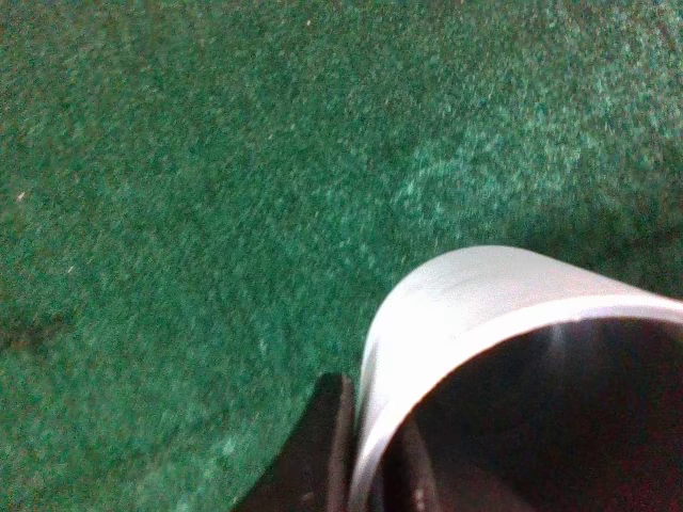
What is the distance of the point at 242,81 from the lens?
27.9 cm

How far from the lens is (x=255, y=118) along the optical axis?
281 millimetres

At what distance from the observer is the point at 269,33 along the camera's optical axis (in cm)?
27.7

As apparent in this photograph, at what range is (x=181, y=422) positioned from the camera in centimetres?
29.4

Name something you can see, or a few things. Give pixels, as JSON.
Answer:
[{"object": "cup", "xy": [469, 309]}]

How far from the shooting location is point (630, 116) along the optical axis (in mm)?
289

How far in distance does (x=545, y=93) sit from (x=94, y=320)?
0.22 metres

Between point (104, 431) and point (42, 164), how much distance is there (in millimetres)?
120

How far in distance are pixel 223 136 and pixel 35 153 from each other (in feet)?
0.26

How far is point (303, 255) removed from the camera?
0.946 feet

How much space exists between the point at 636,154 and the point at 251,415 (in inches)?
8.19

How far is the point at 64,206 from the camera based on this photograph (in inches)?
11.09

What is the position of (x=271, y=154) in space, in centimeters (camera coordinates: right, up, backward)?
(-3.0, 4.3, -28.3)

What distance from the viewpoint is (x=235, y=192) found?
284 mm

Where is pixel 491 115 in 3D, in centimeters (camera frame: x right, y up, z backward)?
(6.6, 6.0, -28.5)
